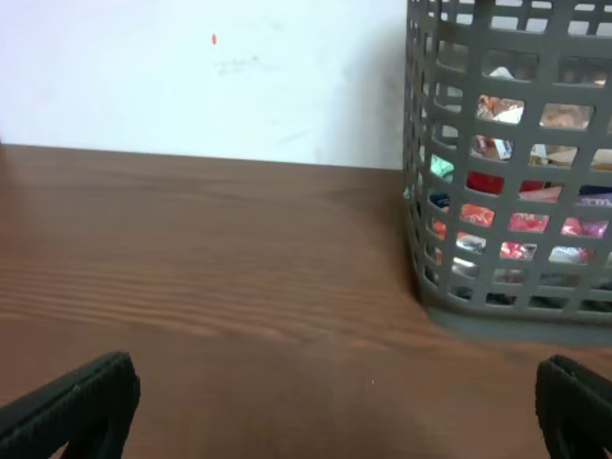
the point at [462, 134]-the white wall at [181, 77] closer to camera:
The point at [462, 134]
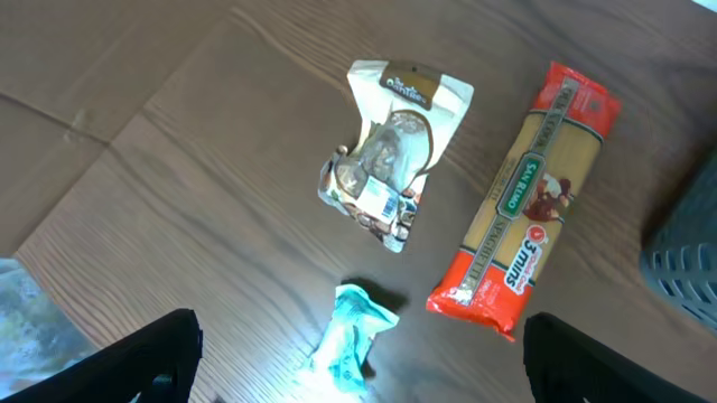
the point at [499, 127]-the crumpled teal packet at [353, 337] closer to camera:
The crumpled teal packet at [353, 337]
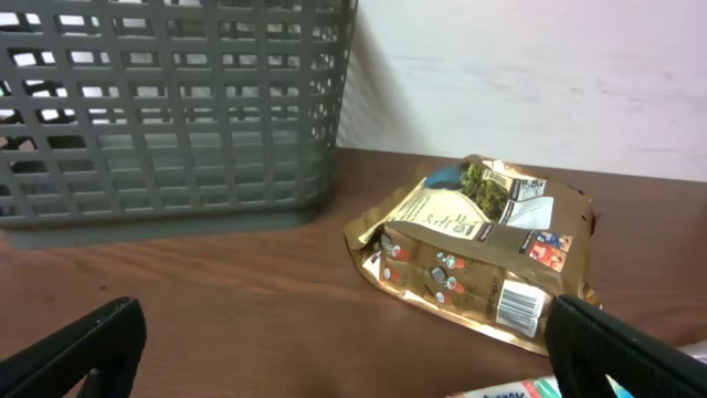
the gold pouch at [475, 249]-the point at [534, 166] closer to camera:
The gold pouch at [475, 249]
